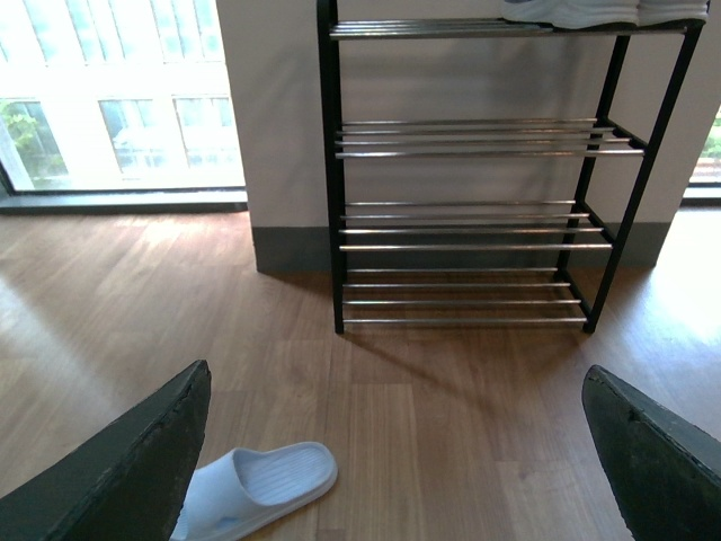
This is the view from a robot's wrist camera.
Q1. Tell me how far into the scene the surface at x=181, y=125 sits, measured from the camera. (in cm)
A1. roughly 129.4 cm

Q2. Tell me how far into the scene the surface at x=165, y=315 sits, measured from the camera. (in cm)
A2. roughly 92.6 cm

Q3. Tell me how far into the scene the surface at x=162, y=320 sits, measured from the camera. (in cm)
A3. roughly 91.2 cm

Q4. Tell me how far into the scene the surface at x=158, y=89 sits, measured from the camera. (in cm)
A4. roughly 124.8 cm

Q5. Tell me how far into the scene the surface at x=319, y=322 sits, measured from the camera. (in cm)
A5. roughly 89.9 cm

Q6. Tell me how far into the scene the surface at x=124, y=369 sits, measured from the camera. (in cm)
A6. roughly 79.9 cm

